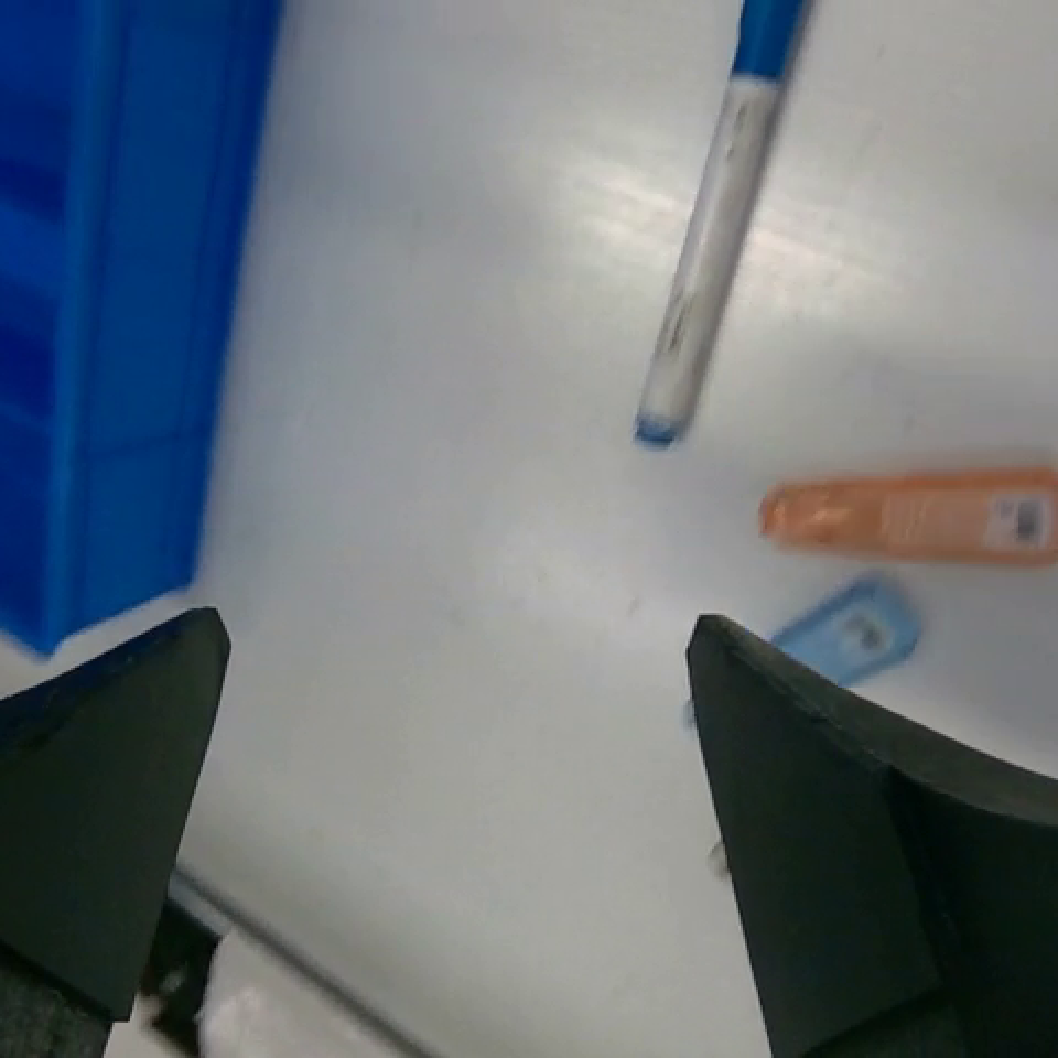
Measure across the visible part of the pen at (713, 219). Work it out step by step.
Real span ≈ 1.7 cm
Edges: (693, 214), (747, 228)
Apparent span = √((747 − 693)² + (228 − 214)²) = 56 px
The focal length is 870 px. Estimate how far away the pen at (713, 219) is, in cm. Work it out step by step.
Depth = focal length × real span ÷ apparent span = 870 × 1.7 ÷ 56 = 26.4 cm
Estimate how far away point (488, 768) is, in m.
0.37
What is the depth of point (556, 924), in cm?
37.9
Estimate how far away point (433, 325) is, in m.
0.33
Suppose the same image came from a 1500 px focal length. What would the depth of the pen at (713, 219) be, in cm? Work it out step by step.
Depth = focal length × real span ÷ apparent span = 1500 × 1.7 ÷ 56 = 45.5 cm
